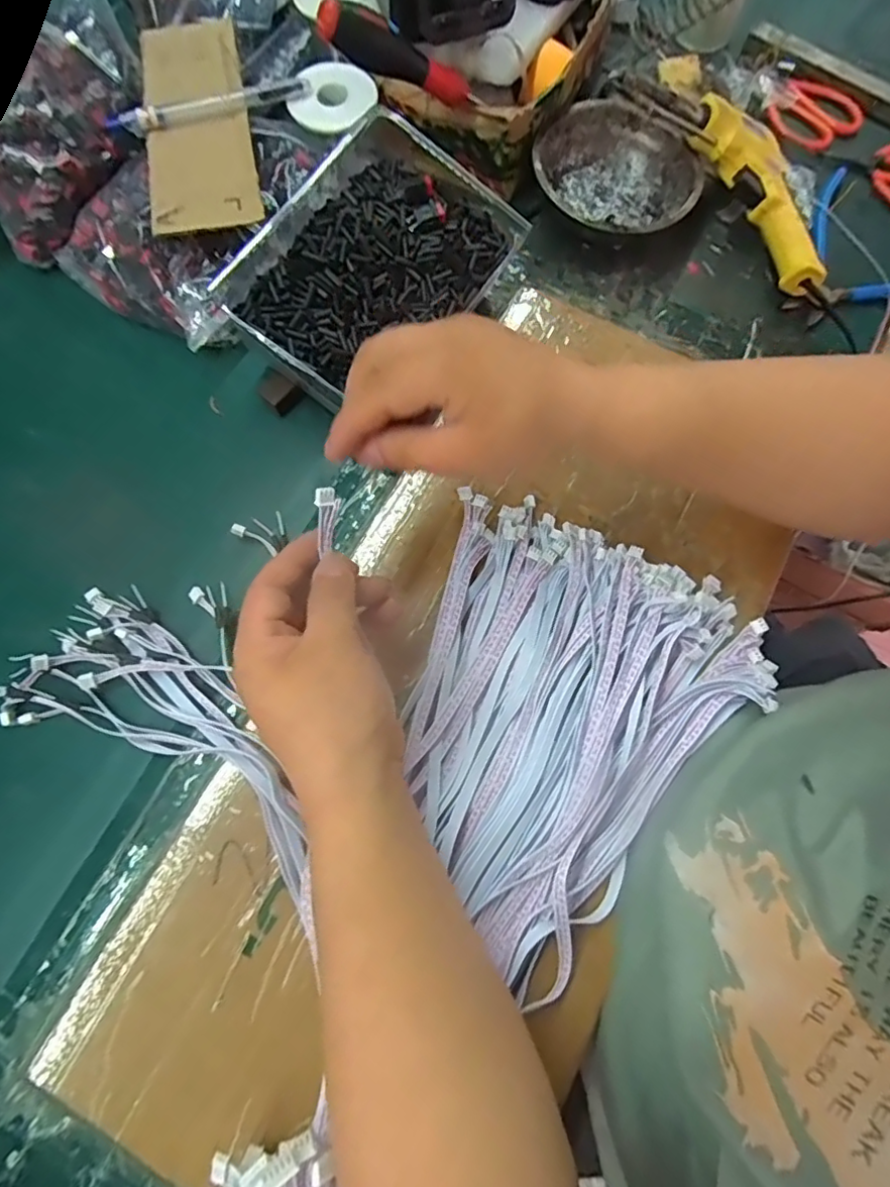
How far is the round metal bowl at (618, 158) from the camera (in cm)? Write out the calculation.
Opposite edges: (532, 168), (705, 168)
Physical size parallel to the image plane ≈ 13.8 cm
Size in pixels = 705 - 532 = 173 px
Focal length ≈ 570 px
Depth = focal length × physical size / size in pixels = 570 × 13.8 / 173 = 45.5 cm
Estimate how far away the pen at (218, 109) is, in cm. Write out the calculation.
Opposite edges: (106, 127), (311, 89)
Physical size parallel to the image plane ≈ 14.9 cm
Size in pixels = √((311 - 106)² + (127 - 89)²) = 208 px
Depth = focal length × physical size / size in pixels = 570 × 14.9 / 208 = 40.8 cm
